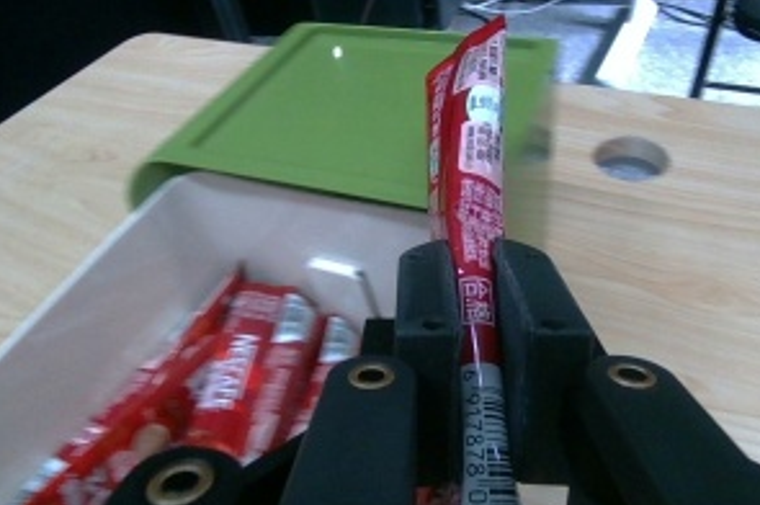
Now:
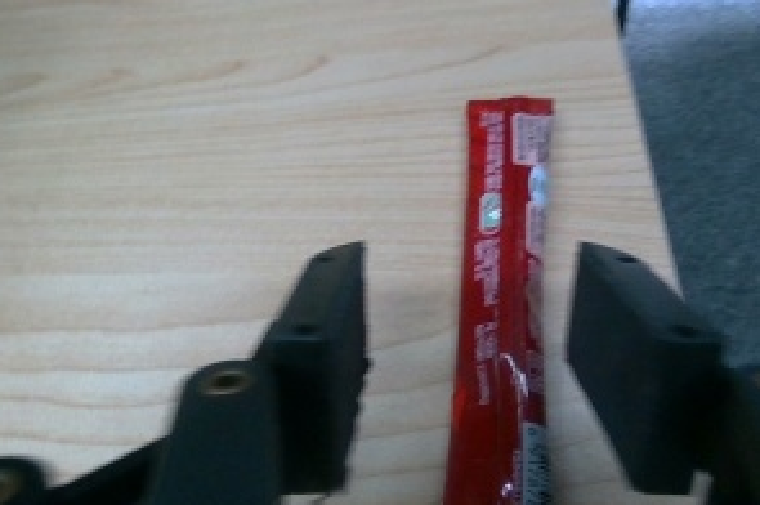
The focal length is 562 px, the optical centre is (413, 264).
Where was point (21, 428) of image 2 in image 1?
out of view
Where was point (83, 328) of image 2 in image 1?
out of view
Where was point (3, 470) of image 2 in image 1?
on the gripper
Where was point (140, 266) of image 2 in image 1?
out of view
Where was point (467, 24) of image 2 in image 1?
out of view
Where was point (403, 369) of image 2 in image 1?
out of view
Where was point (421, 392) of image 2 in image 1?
out of view
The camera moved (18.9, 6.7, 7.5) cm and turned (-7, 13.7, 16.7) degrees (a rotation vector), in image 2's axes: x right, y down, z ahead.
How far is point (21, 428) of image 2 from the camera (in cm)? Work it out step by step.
Same point in image 1: out of view, so can't triangulate
Estimated depth ≈ 14.2 cm
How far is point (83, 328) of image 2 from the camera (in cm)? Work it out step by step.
Same point in image 1: out of view, so can't triangulate
Estimated depth ≈ 15.7 cm
